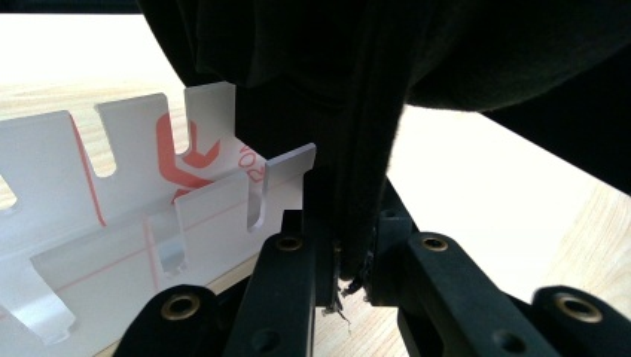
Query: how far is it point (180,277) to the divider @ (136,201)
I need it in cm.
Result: 6.3
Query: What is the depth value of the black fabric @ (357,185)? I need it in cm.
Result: 7.1
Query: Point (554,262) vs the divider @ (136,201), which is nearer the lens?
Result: divider @ (136,201)
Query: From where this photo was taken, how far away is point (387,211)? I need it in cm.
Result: 8.2
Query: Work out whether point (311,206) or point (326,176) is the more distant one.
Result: point (326,176)
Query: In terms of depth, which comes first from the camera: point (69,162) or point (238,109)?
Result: point (69,162)
